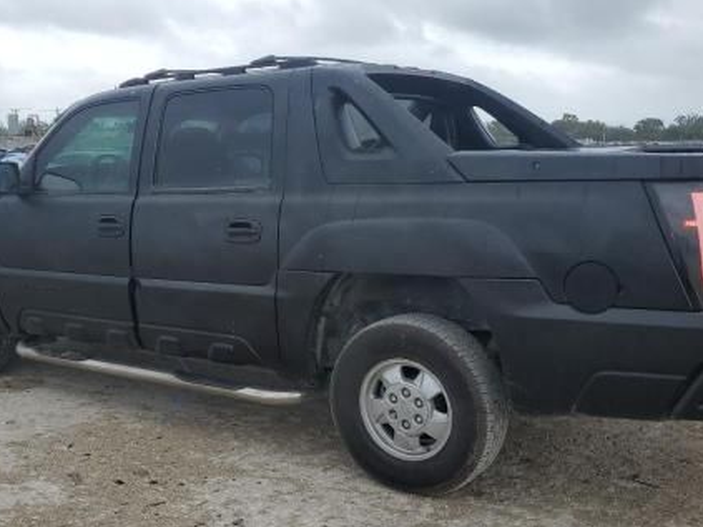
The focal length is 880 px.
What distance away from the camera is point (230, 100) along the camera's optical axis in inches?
177

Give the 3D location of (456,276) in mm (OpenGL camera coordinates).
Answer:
(430, -55, -3659)

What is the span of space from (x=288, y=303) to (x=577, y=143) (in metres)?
2.40

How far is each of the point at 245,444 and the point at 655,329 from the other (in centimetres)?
214

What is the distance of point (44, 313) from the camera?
5116mm

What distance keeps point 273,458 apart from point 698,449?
2.10m

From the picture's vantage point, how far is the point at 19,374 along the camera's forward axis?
5.78 metres

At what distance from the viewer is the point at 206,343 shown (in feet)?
14.5

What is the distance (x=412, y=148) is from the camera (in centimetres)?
385

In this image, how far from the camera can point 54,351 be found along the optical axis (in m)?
5.24

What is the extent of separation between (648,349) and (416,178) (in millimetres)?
1179

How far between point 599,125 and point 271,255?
410 centimetres

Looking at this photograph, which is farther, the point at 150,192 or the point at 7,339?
the point at 7,339

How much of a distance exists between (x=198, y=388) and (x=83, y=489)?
31.8 inches

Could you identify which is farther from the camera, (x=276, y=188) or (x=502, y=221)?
(x=276, y=188)

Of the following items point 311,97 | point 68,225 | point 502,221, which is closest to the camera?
point 502,221

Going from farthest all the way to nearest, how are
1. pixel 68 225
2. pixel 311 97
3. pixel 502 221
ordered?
pixel 68 225
pixel 311 97
pixel 502 221

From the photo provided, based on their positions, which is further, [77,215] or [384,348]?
[77,215]

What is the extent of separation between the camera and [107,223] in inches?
187

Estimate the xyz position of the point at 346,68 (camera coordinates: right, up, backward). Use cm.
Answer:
(-3, 91, -419)

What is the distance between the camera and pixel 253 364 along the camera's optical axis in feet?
14.3

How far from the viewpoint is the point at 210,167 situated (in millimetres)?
4484

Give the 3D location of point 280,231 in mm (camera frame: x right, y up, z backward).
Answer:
(-335, 147, -4118)
